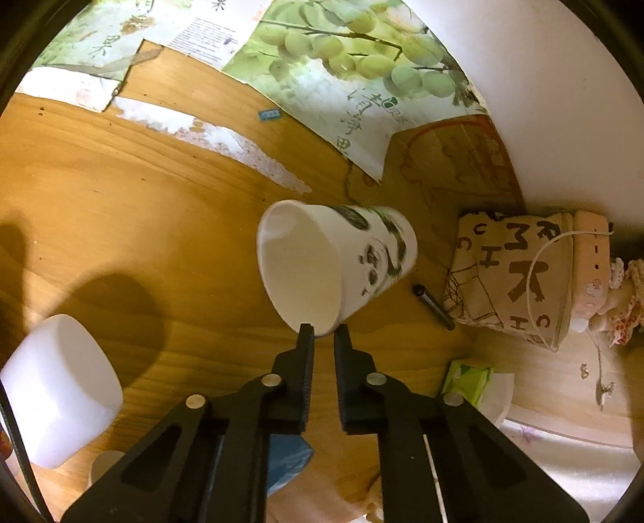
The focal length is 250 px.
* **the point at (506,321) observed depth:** 21 cm
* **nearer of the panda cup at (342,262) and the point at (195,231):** the panda cup at (342,262)
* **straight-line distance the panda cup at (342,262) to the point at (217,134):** 11 cm
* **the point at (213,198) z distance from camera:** 13 cm
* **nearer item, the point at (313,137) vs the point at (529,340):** the point at (313,137)
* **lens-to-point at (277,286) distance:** 15 cm
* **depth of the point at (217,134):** 13 cm
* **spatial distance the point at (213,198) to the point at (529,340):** 40 cm
